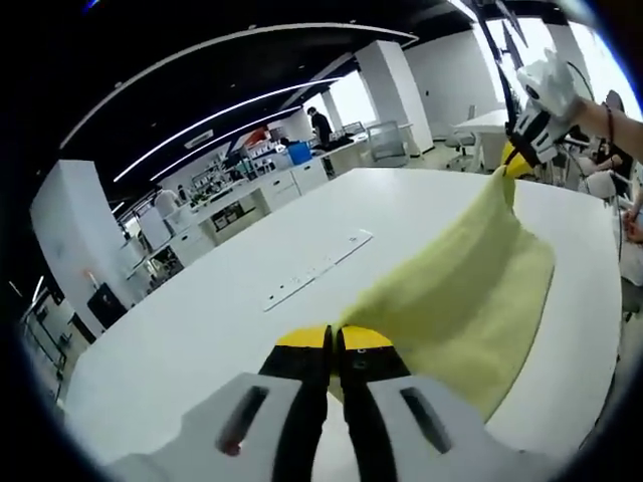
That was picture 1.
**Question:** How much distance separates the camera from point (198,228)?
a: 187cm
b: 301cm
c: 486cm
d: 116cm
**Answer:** a

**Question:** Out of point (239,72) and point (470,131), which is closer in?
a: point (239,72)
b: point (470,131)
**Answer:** b

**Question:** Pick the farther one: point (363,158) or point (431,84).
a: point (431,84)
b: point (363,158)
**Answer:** a

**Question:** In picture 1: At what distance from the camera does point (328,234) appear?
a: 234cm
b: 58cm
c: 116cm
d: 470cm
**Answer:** b

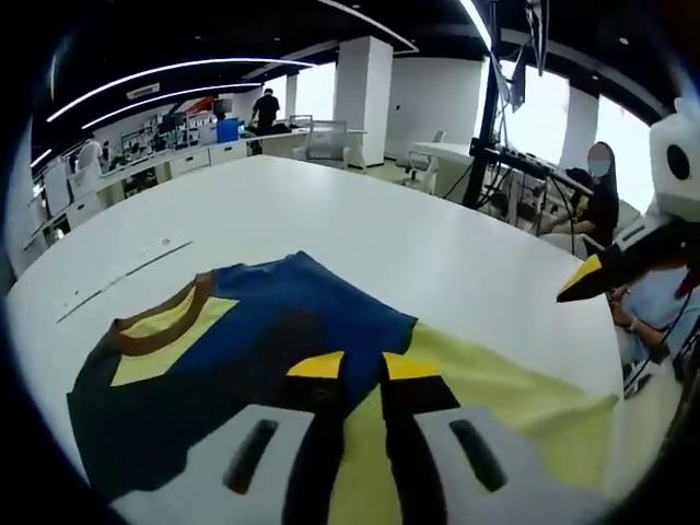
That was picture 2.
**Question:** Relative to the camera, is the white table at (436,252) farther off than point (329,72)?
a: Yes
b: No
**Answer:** b

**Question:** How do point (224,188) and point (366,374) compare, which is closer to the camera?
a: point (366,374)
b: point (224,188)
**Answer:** a

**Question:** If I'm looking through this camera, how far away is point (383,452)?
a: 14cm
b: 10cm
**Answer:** b

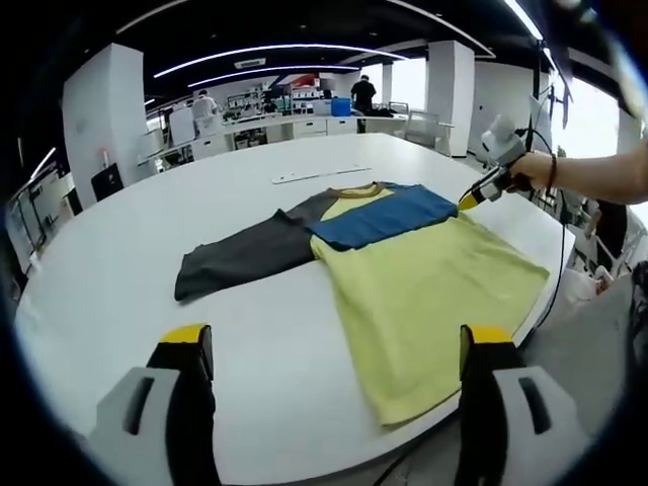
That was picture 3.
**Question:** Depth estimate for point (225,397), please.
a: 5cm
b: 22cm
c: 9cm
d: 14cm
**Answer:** d

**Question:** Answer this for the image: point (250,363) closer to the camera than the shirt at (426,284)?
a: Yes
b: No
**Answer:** a

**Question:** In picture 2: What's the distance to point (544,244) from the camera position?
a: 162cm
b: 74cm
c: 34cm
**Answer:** c

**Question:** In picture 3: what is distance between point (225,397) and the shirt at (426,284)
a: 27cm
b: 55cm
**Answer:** a

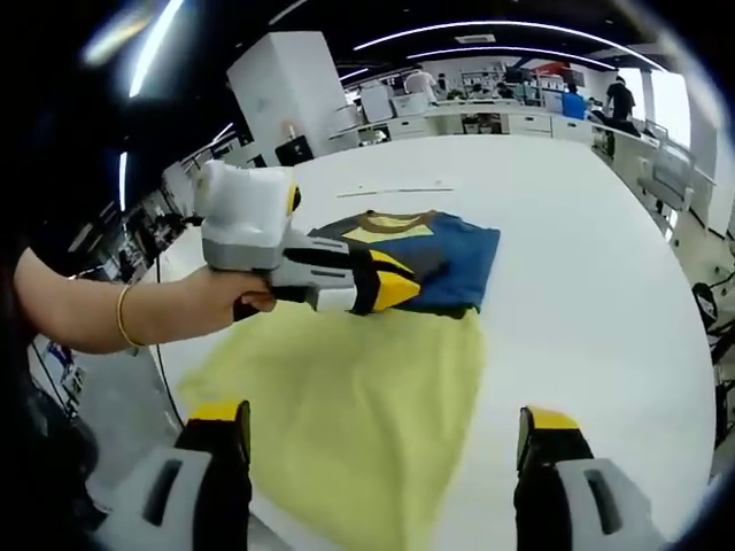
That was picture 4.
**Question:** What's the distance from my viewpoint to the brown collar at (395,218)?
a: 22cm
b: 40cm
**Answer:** b

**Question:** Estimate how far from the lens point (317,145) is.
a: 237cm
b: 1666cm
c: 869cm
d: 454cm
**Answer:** a

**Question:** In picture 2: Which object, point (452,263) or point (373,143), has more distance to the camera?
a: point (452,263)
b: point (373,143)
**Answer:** b

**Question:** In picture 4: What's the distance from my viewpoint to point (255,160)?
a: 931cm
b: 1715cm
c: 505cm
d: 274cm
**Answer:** d

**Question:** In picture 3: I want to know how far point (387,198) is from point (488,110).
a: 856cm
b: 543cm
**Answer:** b

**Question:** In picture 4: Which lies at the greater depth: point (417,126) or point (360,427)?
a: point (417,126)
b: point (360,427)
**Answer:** a

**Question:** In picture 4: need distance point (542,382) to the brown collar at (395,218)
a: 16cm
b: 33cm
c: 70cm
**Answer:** b

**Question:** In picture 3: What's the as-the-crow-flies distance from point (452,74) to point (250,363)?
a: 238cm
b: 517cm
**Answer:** b

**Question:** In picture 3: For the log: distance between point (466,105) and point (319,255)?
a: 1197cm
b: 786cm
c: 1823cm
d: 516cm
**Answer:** d

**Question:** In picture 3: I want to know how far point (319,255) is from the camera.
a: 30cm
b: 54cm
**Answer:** a

